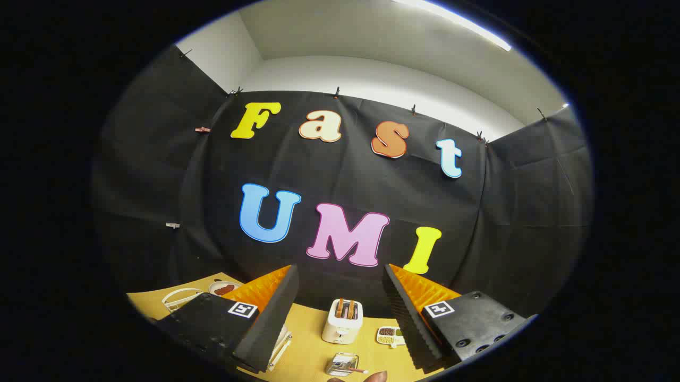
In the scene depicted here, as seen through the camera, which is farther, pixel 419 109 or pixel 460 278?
pixel 419 109

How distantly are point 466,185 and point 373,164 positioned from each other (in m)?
0.597

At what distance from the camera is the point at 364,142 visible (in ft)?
2.903

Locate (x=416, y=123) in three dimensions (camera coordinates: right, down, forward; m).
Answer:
(0.447, -0.536, 0.931)

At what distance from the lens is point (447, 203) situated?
83.8cm

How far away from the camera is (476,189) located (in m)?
0.863

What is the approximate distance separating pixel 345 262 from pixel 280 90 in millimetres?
1428

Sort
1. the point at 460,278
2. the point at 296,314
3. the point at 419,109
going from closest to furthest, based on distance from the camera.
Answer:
1. the point at 296,314
2. the point at 460,278
3. the point at 419,109

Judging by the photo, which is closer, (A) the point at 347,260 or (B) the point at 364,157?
(A) the point at 347,260

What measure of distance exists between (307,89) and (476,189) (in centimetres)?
141.4

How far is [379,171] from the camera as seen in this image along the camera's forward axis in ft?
2.799

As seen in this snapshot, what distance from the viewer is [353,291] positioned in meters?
0.732

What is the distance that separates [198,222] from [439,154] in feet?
5.070

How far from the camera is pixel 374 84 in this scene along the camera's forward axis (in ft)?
3.457

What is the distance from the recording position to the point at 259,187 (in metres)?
0.822

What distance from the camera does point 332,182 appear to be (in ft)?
2.735

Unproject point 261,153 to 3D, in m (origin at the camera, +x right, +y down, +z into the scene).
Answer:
(-0.468, -0.289, 0.869)

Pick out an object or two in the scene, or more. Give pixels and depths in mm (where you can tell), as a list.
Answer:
- white wire dish rack [178, 298]
- yellow table [308, 339]
- white toaster [342, 320]: 438 mm
- small divided dish [389, 334]
- small clear basket [342, 363]
- white plate [223, 288]: 562 mm
